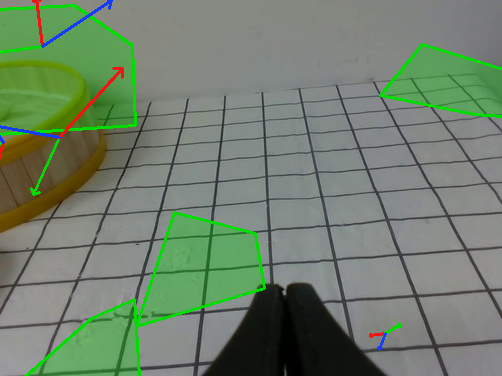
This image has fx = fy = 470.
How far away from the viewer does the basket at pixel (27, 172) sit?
The camera sees the basket at pixel (27, 172) at a depth of 405 mm.

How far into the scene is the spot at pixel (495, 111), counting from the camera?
Seen from the camera, the spot at pixel (495, 111) lies at a depth of 508 mm.

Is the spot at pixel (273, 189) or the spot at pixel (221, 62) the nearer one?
Between the spot at pixel (273, 189) and the spot at pixel (221, 62), the lens is nearest to the spot at pixel (273, 189).

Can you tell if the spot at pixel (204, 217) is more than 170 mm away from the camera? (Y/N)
Y.

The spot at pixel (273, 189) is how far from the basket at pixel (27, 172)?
The distance separating the basket at pixel (27, 172) and the spot at pixel (273, 189) is roughly 210 mm.

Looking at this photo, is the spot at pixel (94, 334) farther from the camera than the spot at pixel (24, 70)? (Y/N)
N.

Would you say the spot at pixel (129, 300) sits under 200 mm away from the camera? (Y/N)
N.

